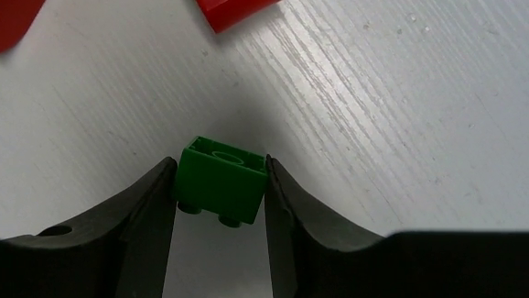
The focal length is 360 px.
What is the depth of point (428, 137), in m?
0.153
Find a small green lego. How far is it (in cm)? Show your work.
Pixel: (221, 178)
Opposite edges: (178, 169), (261, 196)
Size in pixels = sqrt((261 - 178)^2 + (196 - 169)^2) = 87 px
Actual size: about 3.1 cm
Distance = focal length * actual size / size in pixels = 360 * 3.1 / 87 = 12.8 cm
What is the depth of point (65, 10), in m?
0.155
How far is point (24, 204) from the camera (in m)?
0.167
